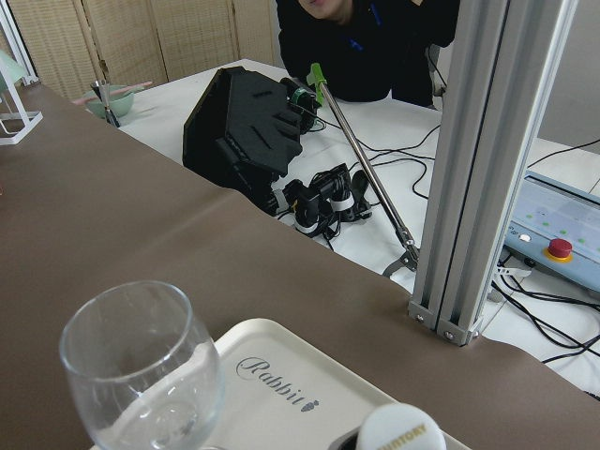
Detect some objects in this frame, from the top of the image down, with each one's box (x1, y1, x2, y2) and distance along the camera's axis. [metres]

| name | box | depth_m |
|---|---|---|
| aluminum profile post | [409, 0, 577, 345] | 0.276 |
| aluminum profile post | [0, 0, 38, 85] | 1.030 |
| white lamp | [0, 50, 42, 145] | 0.903 |
| black plastic device | [183, 67, 302, 210] | 0.752 |
| green bowl | [84, 85, 134, 118] | 1.159 |
| blue control panel | [504, 172, 600, 296] | 0.727 |
| red emergency stop button | [545, 238, 573, 262] | 0.609 |
| clear drinking glass | [60, 281, 223, 450] | 0.193 |
| cream tray | [205, 319, 397, 450] | 0.395 |
| white bottle cap | [356, 403, 446, 450] | 0.155 |

